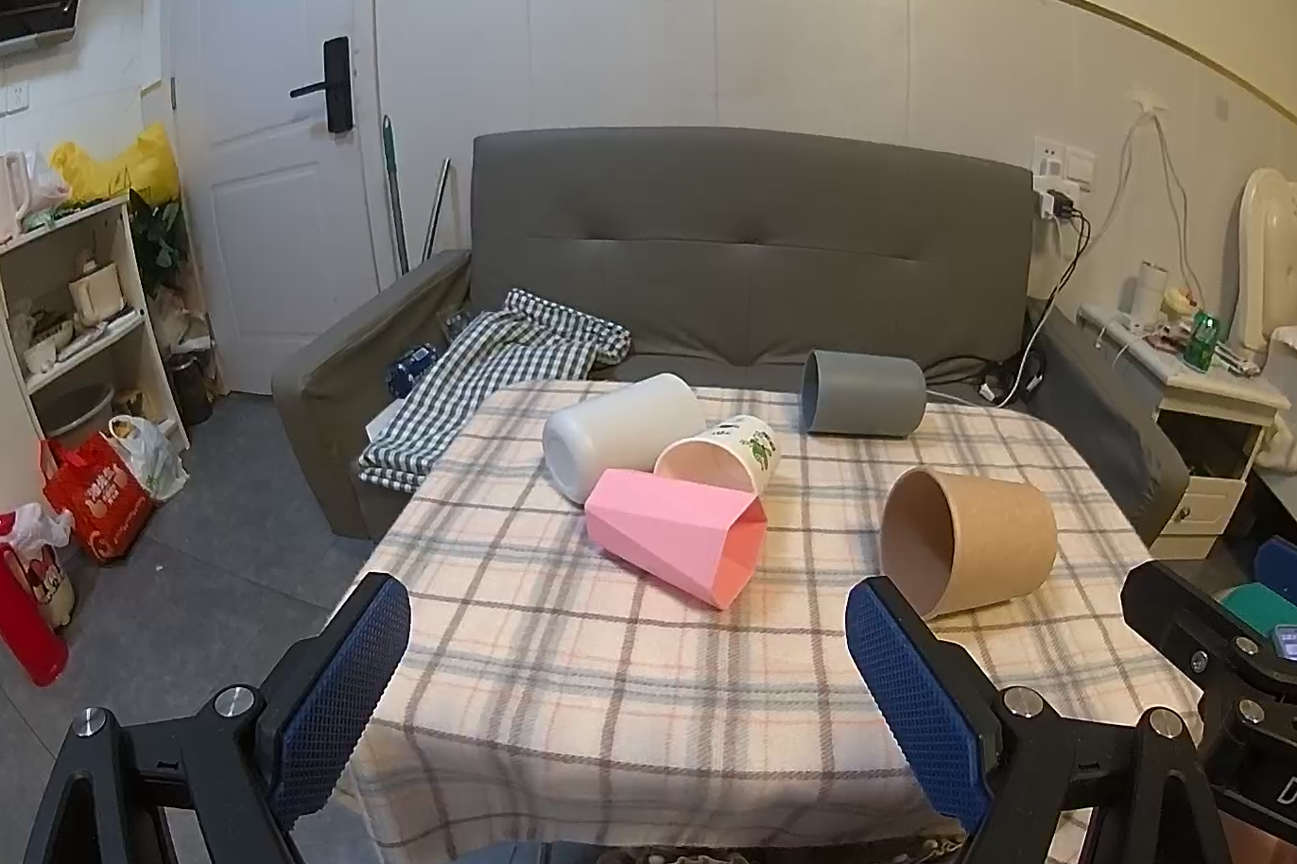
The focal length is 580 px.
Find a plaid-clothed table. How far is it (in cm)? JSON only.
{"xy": [648, 682], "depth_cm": 27.9}
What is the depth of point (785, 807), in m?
0.23
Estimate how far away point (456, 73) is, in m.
1.12
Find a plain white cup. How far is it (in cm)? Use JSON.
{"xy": [620, 431], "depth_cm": 39.2}
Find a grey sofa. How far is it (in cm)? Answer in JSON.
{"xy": [743, 247], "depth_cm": 105.8}
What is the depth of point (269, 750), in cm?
5.9
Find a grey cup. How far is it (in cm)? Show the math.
Location: (866, 393)
Edge pixels: (861, 437), (865, 354)
Span in pixels = √((865 − 861)² + (437 − 354)²) = 83 px
Real span ≈ 7.1 cm
Depth = focal length × real span ÷ span in pixels = 580 × 7.1 ÷ 83 = 49.6 cm
